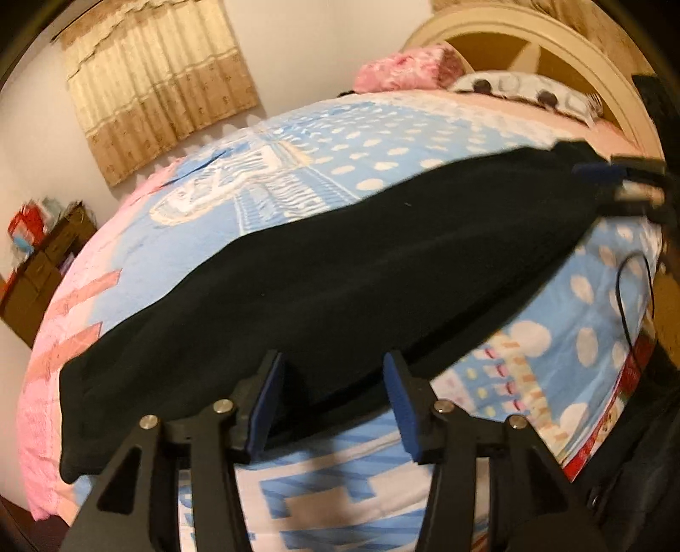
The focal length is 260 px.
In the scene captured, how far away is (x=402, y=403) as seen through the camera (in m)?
0.086

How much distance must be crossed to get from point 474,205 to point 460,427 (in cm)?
18.0

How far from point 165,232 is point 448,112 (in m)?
0.682

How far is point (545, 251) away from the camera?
146 mm

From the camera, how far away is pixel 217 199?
0.372 metres

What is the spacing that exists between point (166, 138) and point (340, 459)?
7.772ft

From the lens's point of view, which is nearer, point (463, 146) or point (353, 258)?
point (353, 258)

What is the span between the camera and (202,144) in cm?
177.6

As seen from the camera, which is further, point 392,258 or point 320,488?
point 392,258

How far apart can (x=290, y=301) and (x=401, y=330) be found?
6.6 centimetres

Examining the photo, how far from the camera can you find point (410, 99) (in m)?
0.686

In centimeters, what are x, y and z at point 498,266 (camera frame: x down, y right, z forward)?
(-1.5, 10.7, 14.1)

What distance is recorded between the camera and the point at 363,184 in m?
0.277

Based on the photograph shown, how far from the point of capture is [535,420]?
9.7cm

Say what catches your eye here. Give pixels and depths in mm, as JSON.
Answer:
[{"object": "bed", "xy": [382, 140], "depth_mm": 380}]

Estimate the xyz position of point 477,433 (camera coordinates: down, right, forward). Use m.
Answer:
(0.046, 0.046, 0.063)

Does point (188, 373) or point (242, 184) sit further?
point (242, 184)

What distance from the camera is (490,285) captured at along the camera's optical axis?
0.136 meters
